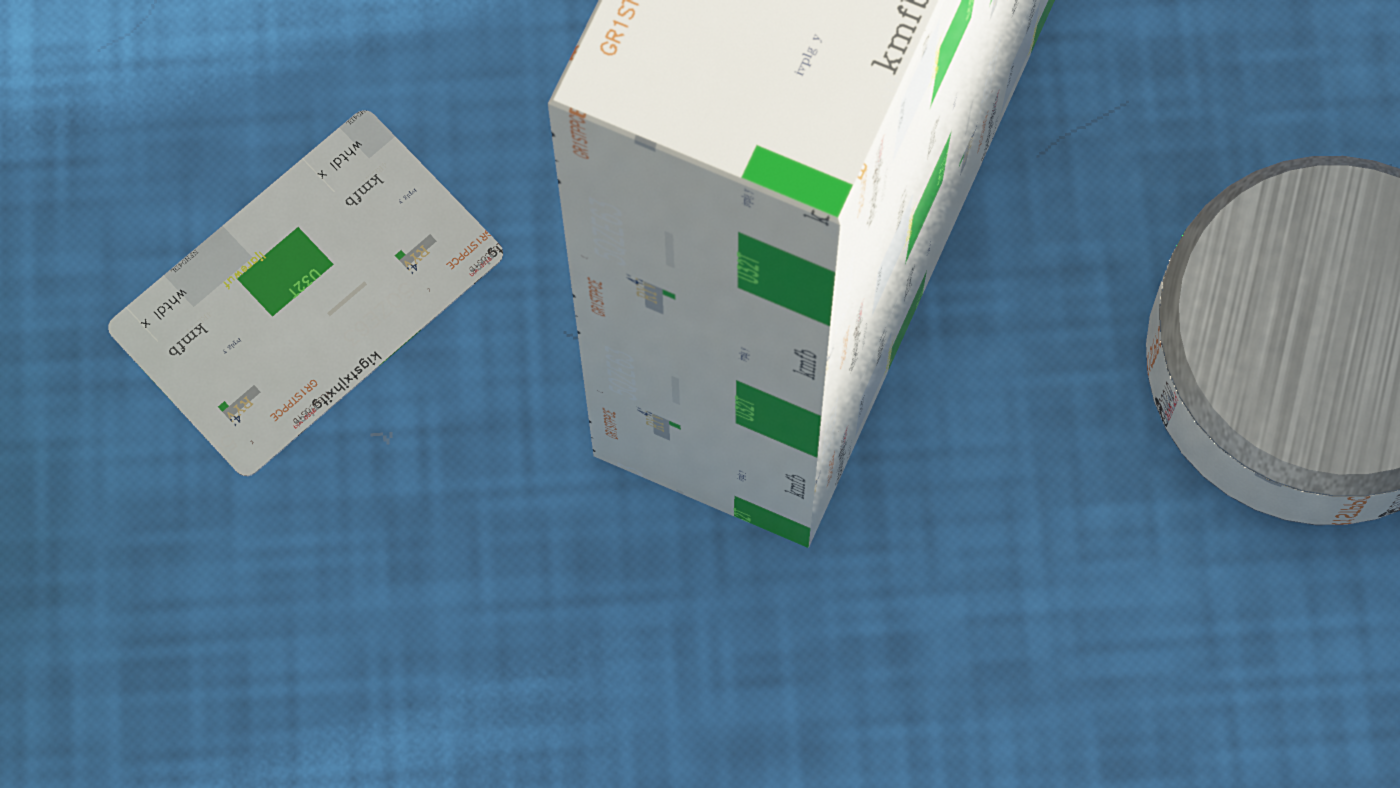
Checking: how far is the card at (305, 292) from my camera right now? In cm, please. Roughly is fine. -> 83 cm
Checking: how far is the surface at (489, 649) from my camera right now? In cm, please. Roughly is fine. -> 81 cm
Checking: how far is the surface at (976, 143) from my camera right now? In cm, please. Roughly is fine. -> 80 cm
Checking: how far is the surface at (189, 398) from my camera right now? In cm, please. Roughly is fine. -> 83 cm
Checking: how far is the surface at (1041, 27) from my camera right now? In cm, please. Roughly is fine. -> 85 cm
Checking: how far is the surface at (213, 408) from my camera right now? In cm, please. Roughly is fine. -> 82 cm
